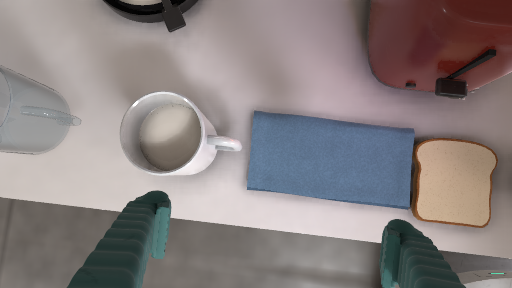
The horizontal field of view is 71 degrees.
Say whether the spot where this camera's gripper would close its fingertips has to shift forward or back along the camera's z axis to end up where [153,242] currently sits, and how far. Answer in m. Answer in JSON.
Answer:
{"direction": "back", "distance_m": 0.037}

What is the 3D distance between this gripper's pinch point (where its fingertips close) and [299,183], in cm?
20.0

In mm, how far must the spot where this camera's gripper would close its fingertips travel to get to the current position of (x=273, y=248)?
1138

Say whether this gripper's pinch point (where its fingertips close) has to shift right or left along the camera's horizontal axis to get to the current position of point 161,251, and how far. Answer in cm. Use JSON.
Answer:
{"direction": "left", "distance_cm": 8.3}

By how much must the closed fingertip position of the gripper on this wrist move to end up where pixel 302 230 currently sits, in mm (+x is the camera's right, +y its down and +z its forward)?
(49, 45, 198)

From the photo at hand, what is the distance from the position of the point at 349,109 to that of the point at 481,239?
248mm

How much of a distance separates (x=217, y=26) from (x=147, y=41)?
0.10m

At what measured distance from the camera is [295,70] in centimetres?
51.4

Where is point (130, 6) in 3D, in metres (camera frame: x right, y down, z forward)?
(-0.177, -0.194, 0.505)

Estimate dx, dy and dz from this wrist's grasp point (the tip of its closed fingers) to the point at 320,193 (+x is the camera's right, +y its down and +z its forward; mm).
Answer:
(73, -7, 191)

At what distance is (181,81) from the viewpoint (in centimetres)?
51.7

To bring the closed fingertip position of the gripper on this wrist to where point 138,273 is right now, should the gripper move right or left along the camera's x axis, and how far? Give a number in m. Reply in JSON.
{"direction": "left", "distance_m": 0.064}

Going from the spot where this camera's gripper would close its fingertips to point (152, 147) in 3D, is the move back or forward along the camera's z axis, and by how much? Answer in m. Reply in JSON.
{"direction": "forward", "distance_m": 0.135}

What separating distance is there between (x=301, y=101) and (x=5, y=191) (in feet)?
1.44

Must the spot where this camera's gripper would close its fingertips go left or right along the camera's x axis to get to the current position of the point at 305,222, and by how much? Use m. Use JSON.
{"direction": "right", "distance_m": 0.053}

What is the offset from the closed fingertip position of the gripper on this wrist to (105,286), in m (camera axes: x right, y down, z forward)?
(-0.067, -0.024, -0.169)

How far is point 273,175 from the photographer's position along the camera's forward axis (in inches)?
19.32

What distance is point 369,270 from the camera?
1.36 metres

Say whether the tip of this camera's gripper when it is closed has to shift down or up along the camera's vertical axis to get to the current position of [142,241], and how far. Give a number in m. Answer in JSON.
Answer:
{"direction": "up", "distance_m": 0.023}

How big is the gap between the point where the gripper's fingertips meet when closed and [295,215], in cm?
20.5
